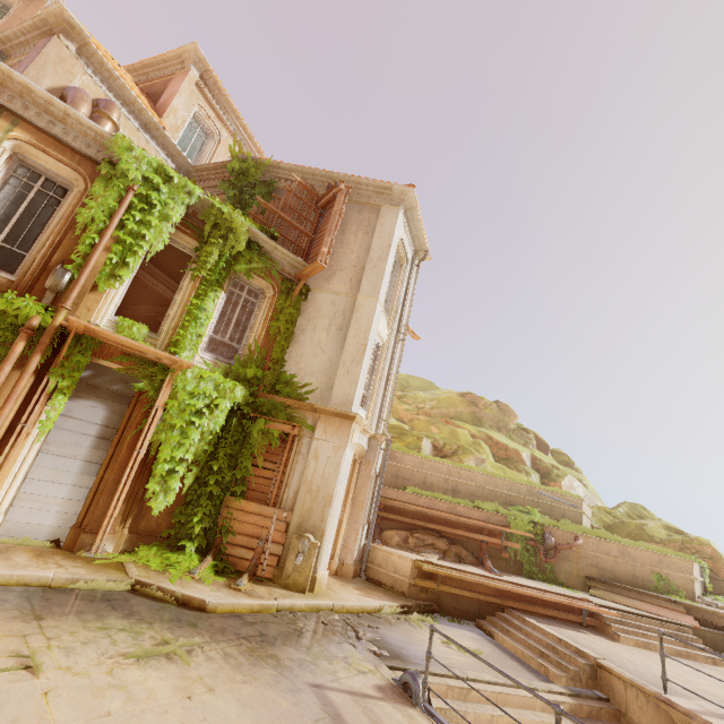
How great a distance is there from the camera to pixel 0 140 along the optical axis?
25.5 ft

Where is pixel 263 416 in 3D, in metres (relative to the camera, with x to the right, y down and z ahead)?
(-2.80, 1.55, 10.24)

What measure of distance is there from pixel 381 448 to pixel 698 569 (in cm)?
1431

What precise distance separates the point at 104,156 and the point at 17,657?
32.5 ft

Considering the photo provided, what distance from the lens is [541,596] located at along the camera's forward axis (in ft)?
33.3

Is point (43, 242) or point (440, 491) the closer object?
point (43, 242)

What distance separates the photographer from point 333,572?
1108 cm

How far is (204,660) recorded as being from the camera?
16.8ft

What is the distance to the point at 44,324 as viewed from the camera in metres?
7.46

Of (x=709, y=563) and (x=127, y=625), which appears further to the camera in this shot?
(x=709, y=563)

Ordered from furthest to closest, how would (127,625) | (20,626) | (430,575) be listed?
(430,575)
(127,625)
(20,626)

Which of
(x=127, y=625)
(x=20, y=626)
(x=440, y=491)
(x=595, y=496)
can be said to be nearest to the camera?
(x=20, y=626)

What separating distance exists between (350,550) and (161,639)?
6.88 metres

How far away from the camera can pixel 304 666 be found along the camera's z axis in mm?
5605

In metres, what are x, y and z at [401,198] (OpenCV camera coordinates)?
(1.42, -5.93, 13.14)

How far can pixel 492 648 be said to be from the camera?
864cm

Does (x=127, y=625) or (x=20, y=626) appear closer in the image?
(x=20, y=626)

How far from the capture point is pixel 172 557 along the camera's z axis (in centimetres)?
828

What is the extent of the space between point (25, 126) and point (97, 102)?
4.32 metres

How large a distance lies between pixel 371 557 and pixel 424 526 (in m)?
2.94

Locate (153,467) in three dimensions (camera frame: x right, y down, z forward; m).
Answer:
(-5.25, 2.66, 9.11)

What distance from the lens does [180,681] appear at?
451 cm

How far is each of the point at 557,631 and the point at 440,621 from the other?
295cm
